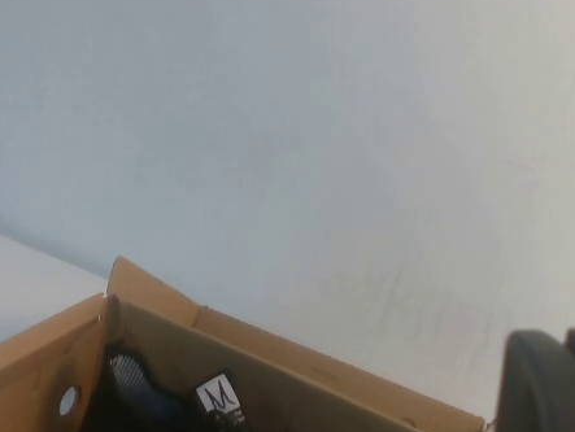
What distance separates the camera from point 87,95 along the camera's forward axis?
0.921m

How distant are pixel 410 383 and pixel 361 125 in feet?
0.929

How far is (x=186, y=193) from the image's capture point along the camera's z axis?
2.962 ft

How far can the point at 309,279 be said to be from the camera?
2.844 ft

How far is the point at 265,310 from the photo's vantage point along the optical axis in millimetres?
900

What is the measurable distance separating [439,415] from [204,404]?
0.294 m

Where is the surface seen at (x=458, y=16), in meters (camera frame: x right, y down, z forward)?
(0.157, -0.184, 0.736)

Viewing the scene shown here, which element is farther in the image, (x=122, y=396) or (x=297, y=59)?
(x=297, y=59)

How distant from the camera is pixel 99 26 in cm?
88.9

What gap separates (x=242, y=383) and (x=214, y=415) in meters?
0.058

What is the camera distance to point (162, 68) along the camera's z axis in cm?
87.1

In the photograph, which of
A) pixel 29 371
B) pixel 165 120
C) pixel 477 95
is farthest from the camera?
pixel 165 120

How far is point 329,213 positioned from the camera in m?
0.838

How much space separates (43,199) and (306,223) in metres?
0.362

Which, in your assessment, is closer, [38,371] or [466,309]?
[38,371]

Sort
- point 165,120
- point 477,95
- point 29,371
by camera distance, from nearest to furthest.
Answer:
point 29,371 < point 477,95 < point 165,120

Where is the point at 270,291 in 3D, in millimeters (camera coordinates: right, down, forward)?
(-19, 86, 891)

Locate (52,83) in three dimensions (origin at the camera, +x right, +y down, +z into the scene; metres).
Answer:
(-0.282, -0.159, 0.936)

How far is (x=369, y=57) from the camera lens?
0.779 m

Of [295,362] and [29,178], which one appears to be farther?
[29,178]

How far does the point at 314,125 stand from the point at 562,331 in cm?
31.9

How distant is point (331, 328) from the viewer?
87.1cm

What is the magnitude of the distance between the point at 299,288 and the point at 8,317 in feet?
1.044
